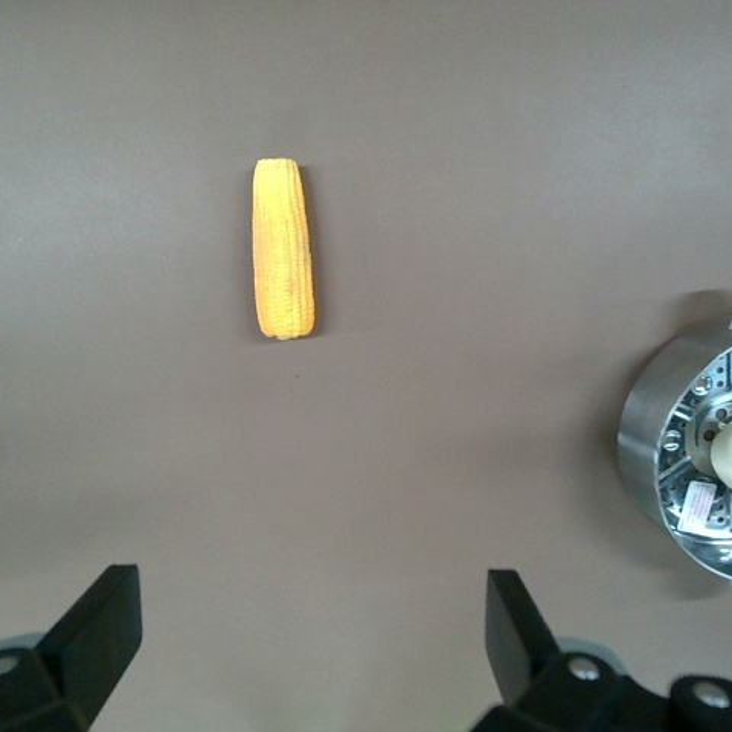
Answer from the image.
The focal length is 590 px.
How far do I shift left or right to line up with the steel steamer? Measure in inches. 10.8 to the right
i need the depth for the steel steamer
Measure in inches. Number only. 20.4
